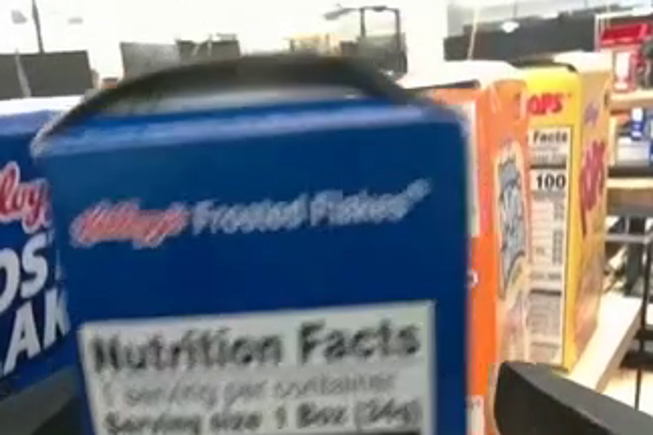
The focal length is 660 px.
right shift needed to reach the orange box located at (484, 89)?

yes

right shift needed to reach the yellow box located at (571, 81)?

yes

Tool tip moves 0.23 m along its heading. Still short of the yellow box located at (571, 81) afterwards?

no

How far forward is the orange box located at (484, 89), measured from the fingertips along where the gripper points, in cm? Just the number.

8

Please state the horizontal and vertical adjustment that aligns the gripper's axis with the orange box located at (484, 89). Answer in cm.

right: 5, up: 4

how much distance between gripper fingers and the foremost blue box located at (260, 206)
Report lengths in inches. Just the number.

2

